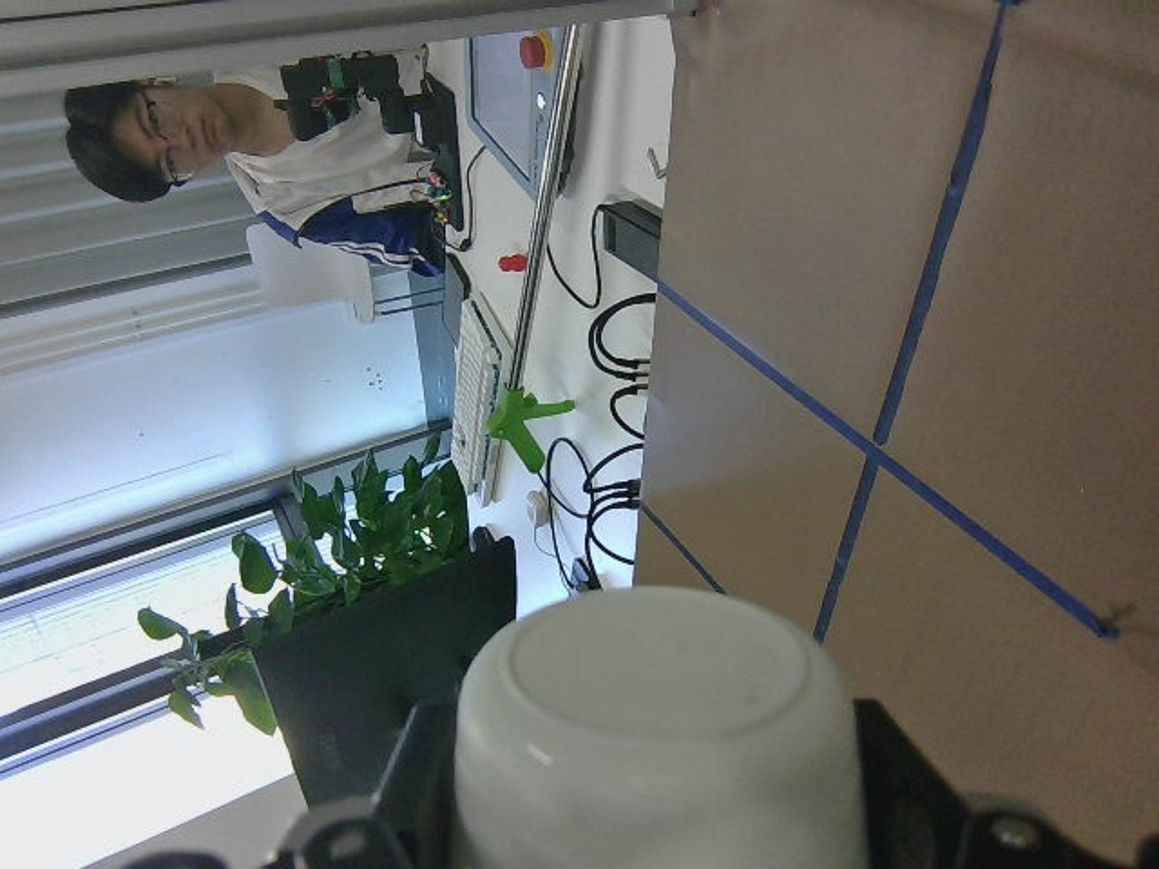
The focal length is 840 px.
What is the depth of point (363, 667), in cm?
99.4
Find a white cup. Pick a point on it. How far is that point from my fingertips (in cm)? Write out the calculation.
Where the fingertips would meet: at (645, 737), depth ≈ 16.0 cm
White cup: at (670, 728), depth ≈ 11.2 cm
Forward = object depth − fingertip depth = 11.2 − 16.0 = -4.8 cm
Right of the fingertips ≈ 0.0 cm
Down from the fingertips ≈ -1.9 cm
Straight-line distance = √(forward² + right² + down²) = √((-4.8)² + 0.0² + (-1.9)²) = 5.2 cm
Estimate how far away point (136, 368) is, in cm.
333.5
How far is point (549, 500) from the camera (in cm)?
124.6
